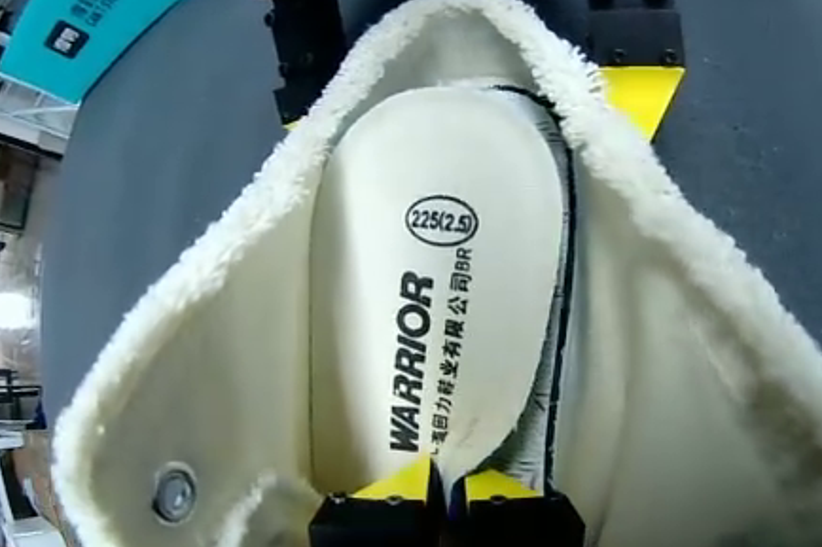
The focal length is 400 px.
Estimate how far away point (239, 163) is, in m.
0.154
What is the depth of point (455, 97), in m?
0.085
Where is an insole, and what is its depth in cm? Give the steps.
Location: (438, 237)
Edge pixels: (310, 286), (557, 289)
Span in the image = sqrt((557 - 310)^2 + (289 - 286)^2) = 247 px
Real span: about 5.6 cm
Depth = focal length * real span / span in the image = 400 * 5.6 / 247 = 9.1 cm
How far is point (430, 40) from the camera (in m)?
0.085
